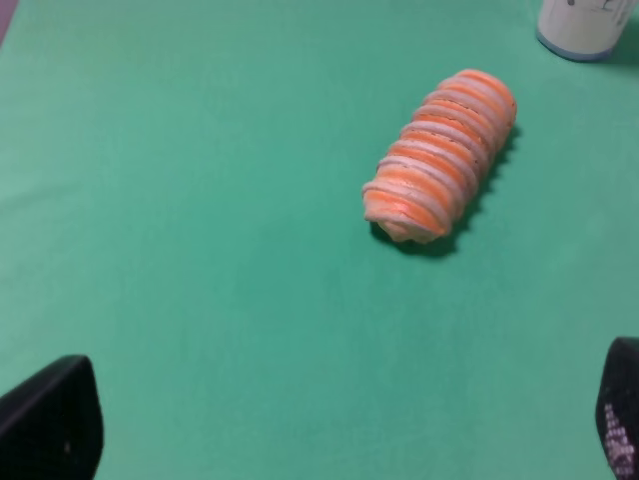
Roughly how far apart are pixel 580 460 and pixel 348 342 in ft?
0.456

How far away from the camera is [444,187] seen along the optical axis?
0.381 metres

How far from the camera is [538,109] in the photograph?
0.458 meters

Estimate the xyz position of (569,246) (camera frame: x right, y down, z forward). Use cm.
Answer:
(16.3, 0.6, 39.8)

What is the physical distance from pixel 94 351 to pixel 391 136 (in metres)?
0.247

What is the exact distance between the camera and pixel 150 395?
343 mm

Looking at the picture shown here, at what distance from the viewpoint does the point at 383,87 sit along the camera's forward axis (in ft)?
1.535

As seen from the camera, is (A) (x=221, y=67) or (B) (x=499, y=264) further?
(A) (x=221, y=67)

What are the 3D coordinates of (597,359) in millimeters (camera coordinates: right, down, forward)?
(163, 72, 359)

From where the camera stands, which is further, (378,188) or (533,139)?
(533,139)

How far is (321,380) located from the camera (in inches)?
13.75

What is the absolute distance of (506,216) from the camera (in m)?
0.409

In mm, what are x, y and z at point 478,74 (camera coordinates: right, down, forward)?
(112, -113, 425)

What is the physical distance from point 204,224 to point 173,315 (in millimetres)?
66

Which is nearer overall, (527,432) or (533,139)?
(527,432)

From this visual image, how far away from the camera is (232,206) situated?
410mm

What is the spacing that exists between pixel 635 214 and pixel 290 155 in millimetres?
238

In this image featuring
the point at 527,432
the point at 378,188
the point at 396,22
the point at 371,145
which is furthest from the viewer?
the point at 396,22

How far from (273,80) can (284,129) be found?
50mm

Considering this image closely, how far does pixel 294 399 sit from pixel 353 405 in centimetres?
3.4

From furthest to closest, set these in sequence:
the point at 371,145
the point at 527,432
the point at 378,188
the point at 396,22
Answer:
the point at 396,22
the point at 371,145
the point at 378,188
the point at 527,432

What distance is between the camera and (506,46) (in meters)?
0.493

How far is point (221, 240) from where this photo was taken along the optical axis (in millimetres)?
396
